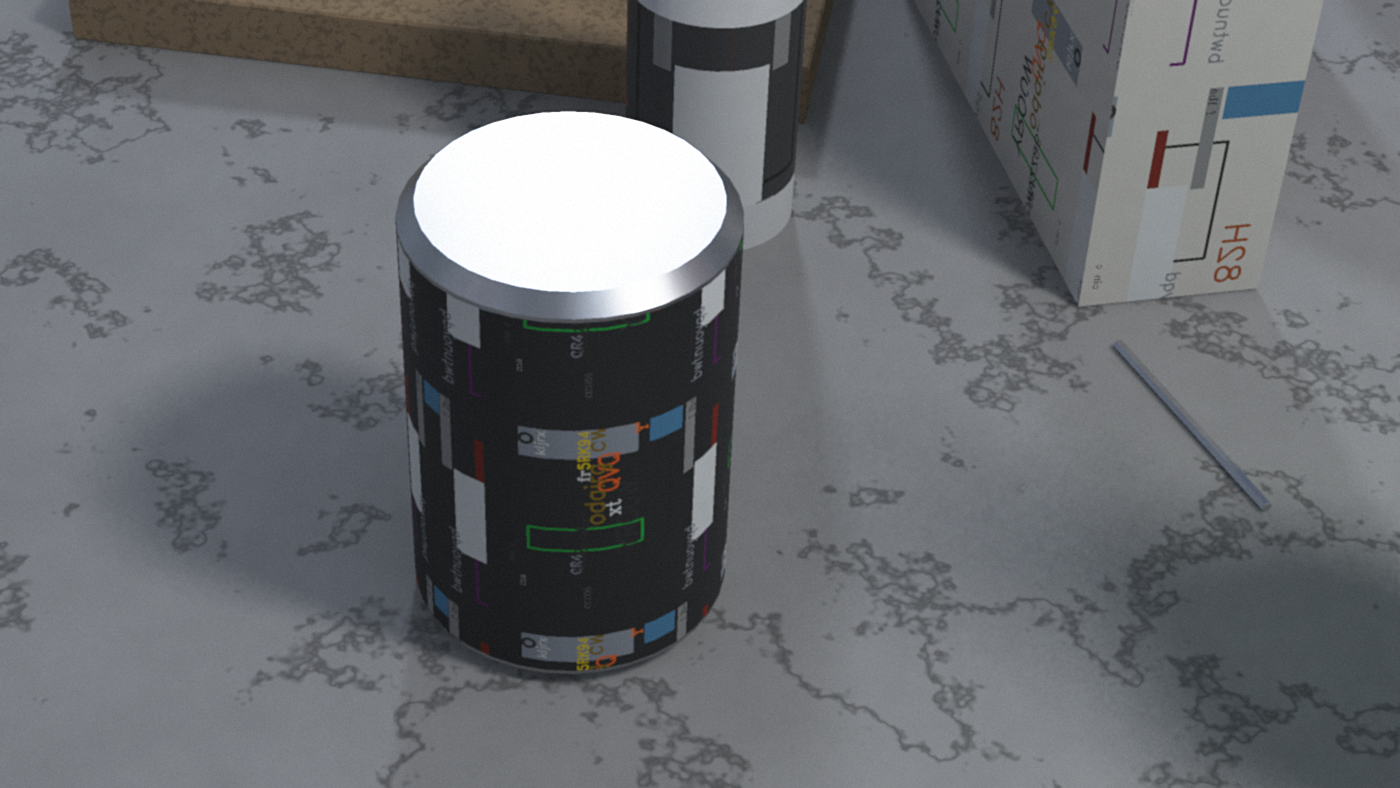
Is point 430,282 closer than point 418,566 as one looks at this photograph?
Yes

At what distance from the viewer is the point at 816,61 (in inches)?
29.46

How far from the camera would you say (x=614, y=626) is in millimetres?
540

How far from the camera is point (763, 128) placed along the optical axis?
2.163 ft

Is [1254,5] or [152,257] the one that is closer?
[1254,5]

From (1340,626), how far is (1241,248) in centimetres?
13.3

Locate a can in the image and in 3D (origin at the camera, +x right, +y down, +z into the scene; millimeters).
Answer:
(569,387), at (-27, -1, 493)

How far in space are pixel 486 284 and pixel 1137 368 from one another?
8.90 inches

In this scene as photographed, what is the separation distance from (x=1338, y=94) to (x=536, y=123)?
1.088 ft

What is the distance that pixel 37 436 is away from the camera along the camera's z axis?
610mm

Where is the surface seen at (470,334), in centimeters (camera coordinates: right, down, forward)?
(-4.7, -1.2, 49.1)

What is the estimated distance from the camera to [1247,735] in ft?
1.788

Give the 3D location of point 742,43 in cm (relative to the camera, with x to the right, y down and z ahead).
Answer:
(1.1, -9.3, 63.8)

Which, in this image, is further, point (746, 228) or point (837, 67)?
point (837, 67)

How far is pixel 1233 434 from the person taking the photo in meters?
0.627

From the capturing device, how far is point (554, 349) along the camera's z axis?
48.7 centimetres

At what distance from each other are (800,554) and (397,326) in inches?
5.39

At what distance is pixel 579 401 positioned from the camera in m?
0.496
